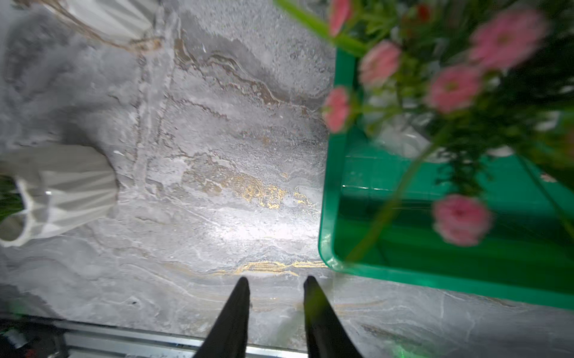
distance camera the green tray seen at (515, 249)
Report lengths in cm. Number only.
17.5
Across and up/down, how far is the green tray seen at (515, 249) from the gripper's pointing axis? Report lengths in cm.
20.5 to the right, then 4.4 down
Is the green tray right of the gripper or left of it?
right
